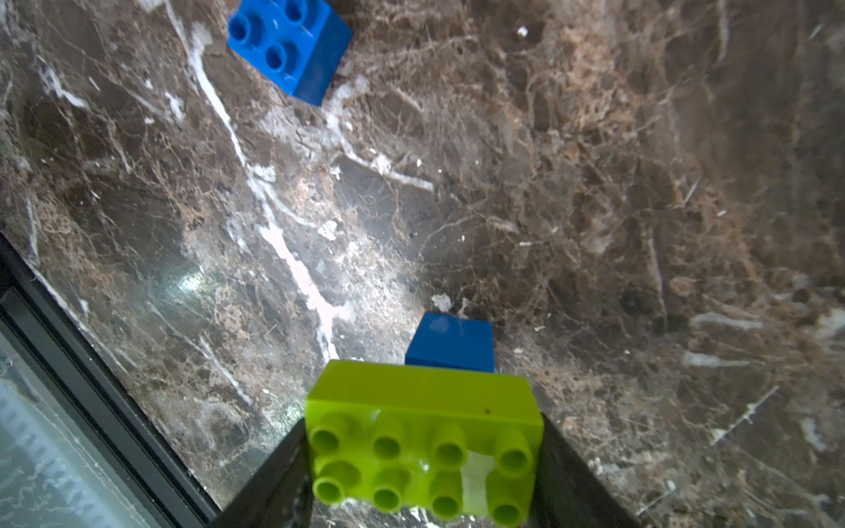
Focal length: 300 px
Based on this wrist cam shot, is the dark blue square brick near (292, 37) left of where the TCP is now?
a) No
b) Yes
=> b
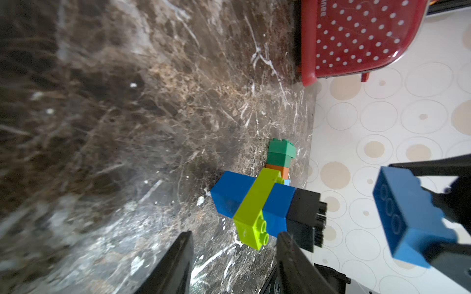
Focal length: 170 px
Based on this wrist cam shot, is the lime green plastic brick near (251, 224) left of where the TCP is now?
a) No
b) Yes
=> a
